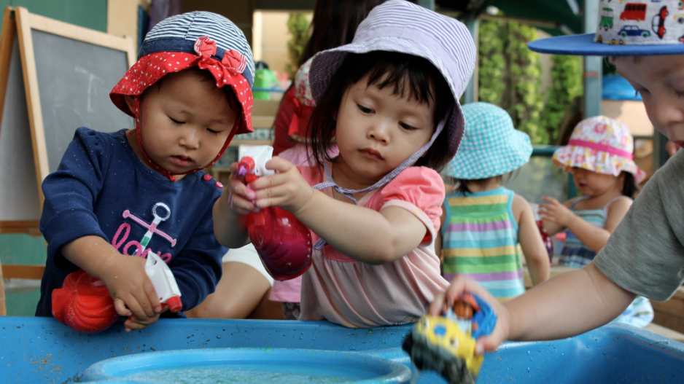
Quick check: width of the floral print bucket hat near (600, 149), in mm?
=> 238 millimeters
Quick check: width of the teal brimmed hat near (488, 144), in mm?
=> 217 millimeters
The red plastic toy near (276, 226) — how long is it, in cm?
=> 18.6 centimeters
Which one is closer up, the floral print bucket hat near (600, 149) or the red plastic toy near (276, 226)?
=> the red plastic toy
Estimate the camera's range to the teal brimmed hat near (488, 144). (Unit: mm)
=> 2155 millimeters
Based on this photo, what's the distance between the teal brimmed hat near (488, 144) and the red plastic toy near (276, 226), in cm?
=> 115.2 centimeters
